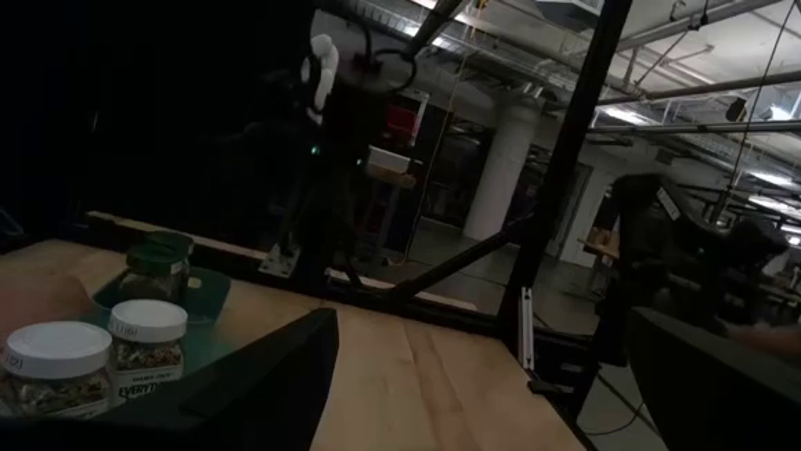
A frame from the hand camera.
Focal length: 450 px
1. Estimate the left/right move needed to align the gripper with the green-lidded jar @ <155, 262>. Report lengths in centimeters.
left: 28.4 centimetres
2. How far is the green-lidded jar @ <155, 262> in front of your fingers, counting only the gripper's forward direction in centimeters?
approx. 29.2 centimetres
3. Fingertips: closer than 50 centimetres to the lid @ <57, 350>?
yep
4. How far laterally do the gripper fingers have to travel to be aligned with the white-lidded spice jar @ <148, 323> in centimeters?
left: 20.9 centimetres
5. i need the depth for the white-lidded spice jar @ <148, 323>
Report lengths in centimeters.
approx. 29.6 centimetres
